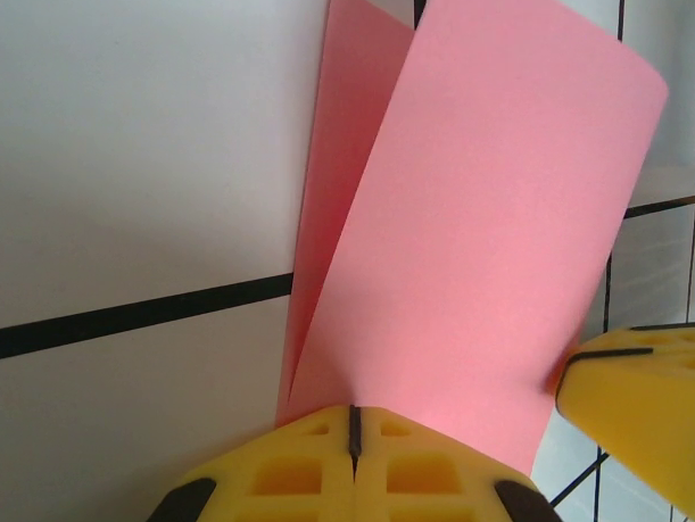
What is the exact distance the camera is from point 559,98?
0.422ft

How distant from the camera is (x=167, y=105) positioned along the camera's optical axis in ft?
0.220

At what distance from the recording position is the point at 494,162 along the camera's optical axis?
114 mm

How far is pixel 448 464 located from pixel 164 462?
0.046 meters

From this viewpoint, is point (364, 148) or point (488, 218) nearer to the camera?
point (364, 148)

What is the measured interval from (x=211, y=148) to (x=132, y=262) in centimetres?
2.1

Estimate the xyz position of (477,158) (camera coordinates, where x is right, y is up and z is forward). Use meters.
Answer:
(0.032, 0.025, 0.110)

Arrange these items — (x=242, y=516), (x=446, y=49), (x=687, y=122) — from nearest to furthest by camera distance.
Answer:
(x=242, y=516)
(x=446, y=49)
(x=687, y=122)

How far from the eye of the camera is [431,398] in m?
0.110

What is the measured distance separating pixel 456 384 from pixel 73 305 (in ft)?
0.291

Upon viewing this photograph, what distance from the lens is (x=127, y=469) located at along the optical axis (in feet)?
0.226

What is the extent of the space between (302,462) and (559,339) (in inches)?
4.16

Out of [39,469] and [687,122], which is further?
[687,122]

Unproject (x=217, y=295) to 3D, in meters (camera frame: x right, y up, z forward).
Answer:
(-0.022, -0.006, 0.075)

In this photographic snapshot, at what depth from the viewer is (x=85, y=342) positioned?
63mm

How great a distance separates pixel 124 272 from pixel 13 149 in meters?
0.021

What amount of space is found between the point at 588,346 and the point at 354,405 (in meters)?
0.076

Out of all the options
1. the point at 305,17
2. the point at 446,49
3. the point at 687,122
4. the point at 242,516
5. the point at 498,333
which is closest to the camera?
the point at 242,516

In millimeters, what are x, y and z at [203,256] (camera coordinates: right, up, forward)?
(-23, 1, 73)

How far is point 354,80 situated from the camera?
0.087m

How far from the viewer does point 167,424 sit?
0.072 metres

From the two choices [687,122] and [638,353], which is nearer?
[638,353]

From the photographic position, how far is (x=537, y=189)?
0.415 ft
